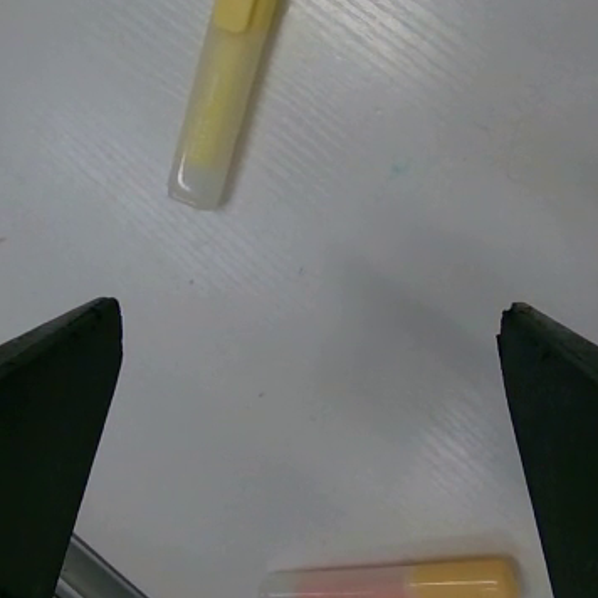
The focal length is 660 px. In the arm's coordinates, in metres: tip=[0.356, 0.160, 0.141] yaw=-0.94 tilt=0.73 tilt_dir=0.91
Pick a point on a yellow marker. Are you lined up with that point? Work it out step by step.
Yellow marker: at (227, 59)
Where the gripper would land if lowered vertically: (393, 225)
Error right in the picture ≈ -0.064 m
Error up in the picture ≈ 0.065 m
Picture right, in the arm's axes = (cos(yaw), sin(yaw)) = (cos(-0.94), sin(-0.94)) = (0.590, -0.808)
Picture up, in the arm's axes = (-sin(yaw), cos(yaw)) = (0.808, 0.590)
Move = error right × picture right + error up × picture up = -0.064 × (0.590, -0.808) + 0.065 × (0.808, 0.590) = (0.015, 0.090) m
Target = tip + move = (0.356, 0.160) + (0.015, 0.090) = (0.371, 0.250) m
Distance to move = √(0.015² + 0.090²) = 0.091 m
Lined up (within 0.02 m)? 0.091 ≥ 0.02, so no
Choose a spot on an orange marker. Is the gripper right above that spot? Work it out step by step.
Orange marker: at (395, 590)
Where the gripper would land if lowered vertically: (393, 225)
Error right in the picture ≈ 0.006 m
Error up in the picture ≈ -0.160 m
Picture right, in the arm's axes = (cos(yaw), sin(yaw)) = (cos(-0.94), sin(-0.94)) = (0.590, -0.808)
Picture up, in the arm's axes = (-sin(yaw), cos(yaw)) = (0.808, 0.590)
Move = error right × picture right + error up × picture up = 0.006 × (0.590, -0.808) + (-0.160) × (0.808, 0.590) = (-0.126, -0.099) m
Target = tip + move = (0.356, 0.160) + (-0.126, -0.099) = (0.230, 0.061) m
Distance to move = √((-0.126)² + (-0.099)²) = 0.160 m
Lined up (within 0.02 m)? 0.160 ≥ 0.02, so no
